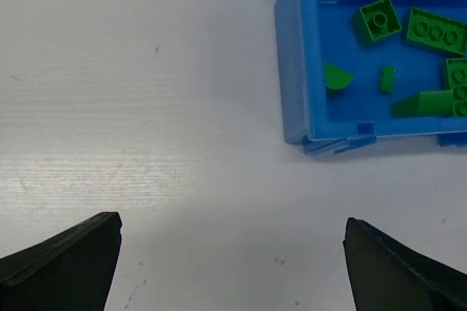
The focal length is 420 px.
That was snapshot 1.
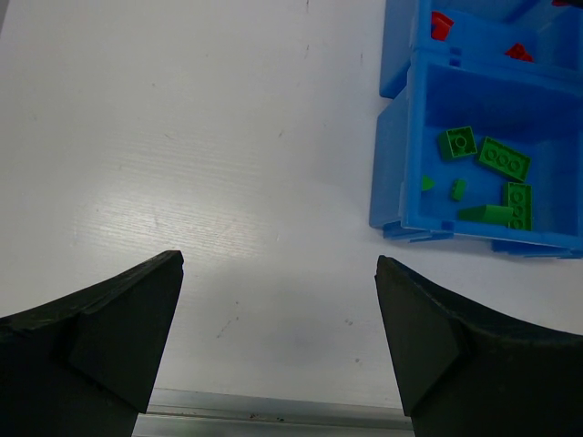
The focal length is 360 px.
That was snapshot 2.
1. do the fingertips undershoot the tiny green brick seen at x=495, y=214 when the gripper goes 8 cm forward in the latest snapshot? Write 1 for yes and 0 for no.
1
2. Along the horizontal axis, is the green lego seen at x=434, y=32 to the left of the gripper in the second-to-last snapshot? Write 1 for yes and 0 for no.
0
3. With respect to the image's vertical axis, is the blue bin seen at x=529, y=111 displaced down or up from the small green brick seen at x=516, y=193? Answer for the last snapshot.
up
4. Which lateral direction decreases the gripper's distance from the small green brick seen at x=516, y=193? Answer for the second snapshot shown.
right
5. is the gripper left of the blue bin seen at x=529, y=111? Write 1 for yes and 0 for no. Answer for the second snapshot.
1
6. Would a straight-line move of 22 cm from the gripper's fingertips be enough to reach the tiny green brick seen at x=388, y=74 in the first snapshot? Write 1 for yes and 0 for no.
0
